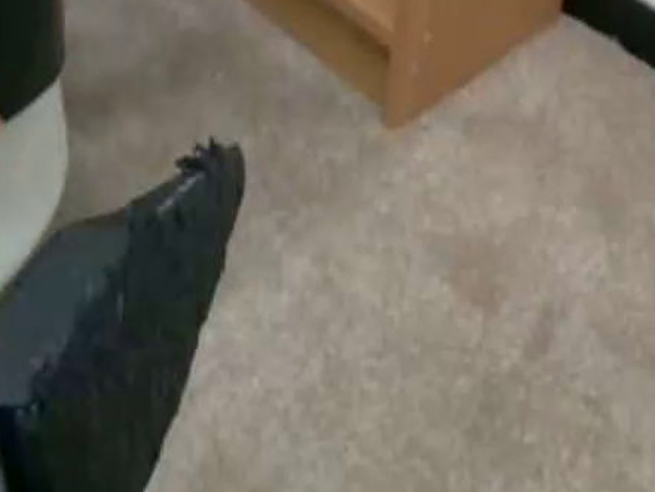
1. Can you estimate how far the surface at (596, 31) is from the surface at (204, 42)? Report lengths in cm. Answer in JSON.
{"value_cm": 42.7}
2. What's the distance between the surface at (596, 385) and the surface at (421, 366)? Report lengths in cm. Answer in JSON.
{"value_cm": 11.9}
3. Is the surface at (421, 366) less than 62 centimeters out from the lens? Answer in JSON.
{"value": true}
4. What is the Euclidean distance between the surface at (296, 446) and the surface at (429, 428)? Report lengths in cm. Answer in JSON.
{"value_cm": 7.9}
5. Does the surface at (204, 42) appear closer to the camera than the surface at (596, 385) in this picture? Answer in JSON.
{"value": false}
